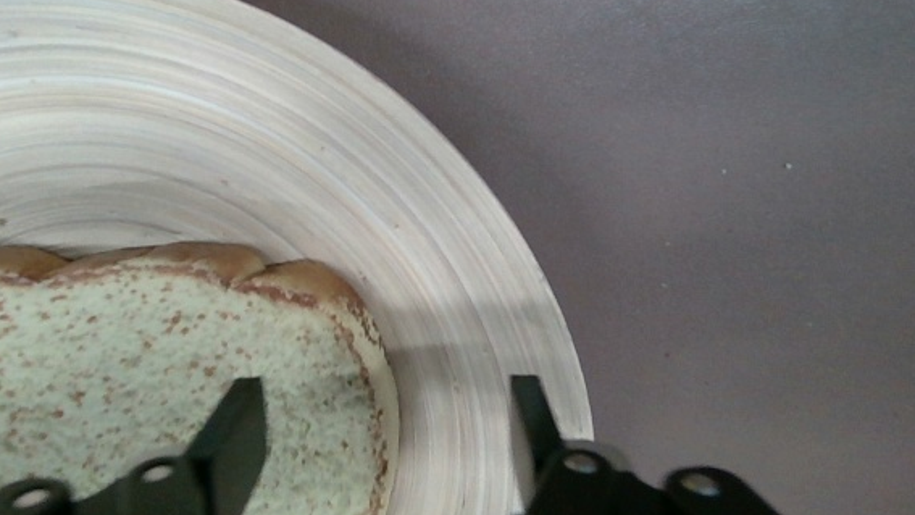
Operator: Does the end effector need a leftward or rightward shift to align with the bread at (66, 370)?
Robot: left
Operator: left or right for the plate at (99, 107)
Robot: left
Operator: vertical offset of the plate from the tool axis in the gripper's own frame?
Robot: up: 3.0 inches
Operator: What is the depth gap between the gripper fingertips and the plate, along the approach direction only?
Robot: 0.6 inches
